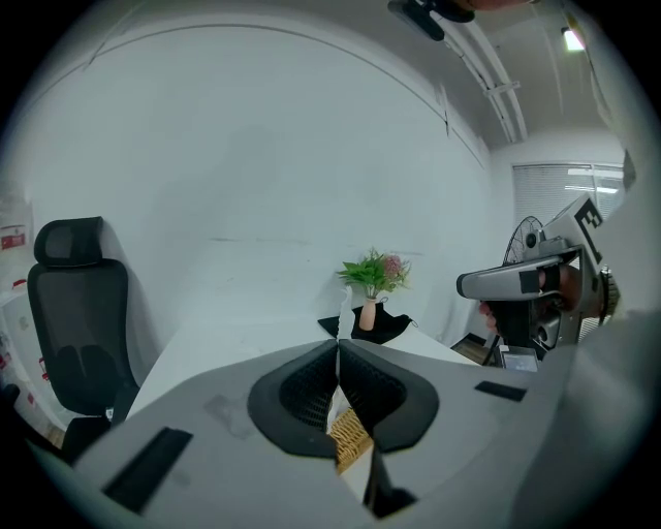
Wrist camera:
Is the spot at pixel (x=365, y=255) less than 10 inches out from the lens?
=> No
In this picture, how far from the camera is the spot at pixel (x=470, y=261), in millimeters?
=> About 1190 millimeters
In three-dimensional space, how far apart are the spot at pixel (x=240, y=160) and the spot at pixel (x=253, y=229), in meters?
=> About 0.231 meters
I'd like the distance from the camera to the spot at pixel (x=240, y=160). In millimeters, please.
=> About 398 millimeters
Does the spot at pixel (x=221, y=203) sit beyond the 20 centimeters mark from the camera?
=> Yes
